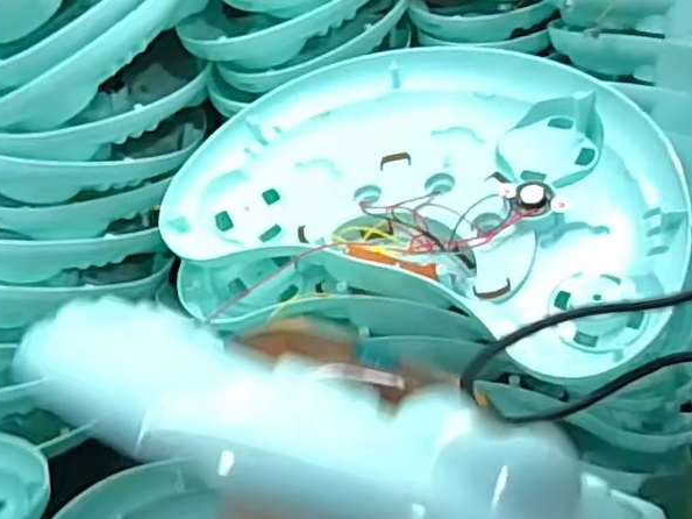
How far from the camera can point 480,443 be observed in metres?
0.28

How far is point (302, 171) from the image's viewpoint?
1.881 ft

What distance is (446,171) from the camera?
0.53m

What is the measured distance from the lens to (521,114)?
1.777 feet

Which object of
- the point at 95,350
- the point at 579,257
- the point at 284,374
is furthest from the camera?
the point at 579,257

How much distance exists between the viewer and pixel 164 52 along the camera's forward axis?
2.229 ft

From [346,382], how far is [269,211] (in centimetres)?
26.7

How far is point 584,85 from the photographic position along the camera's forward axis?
1.689 ft

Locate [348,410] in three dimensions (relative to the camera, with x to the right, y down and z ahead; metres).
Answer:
(0.001, 0.057, 0.299)

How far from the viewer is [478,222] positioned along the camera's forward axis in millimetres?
503

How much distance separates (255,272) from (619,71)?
341 millimetres

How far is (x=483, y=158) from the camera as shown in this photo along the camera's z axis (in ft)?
1.75

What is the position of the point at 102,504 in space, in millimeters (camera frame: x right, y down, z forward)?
(-142, 144, 462)

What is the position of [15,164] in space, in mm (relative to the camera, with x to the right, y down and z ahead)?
(-220, -63, 525)

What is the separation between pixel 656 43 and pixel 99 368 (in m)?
0.47

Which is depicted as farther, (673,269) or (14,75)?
(14,75)

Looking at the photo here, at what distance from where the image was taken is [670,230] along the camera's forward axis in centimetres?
44.6

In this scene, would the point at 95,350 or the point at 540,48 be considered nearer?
the point at 95,350

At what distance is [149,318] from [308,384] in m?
0.10

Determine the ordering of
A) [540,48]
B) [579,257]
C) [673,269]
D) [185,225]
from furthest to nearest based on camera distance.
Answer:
[540,48] > [185,225] > [579,257] > [673,269]

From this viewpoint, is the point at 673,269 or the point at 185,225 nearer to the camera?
the point at 673,269

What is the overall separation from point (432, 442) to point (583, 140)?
12.08 inches

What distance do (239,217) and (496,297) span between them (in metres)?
0.19
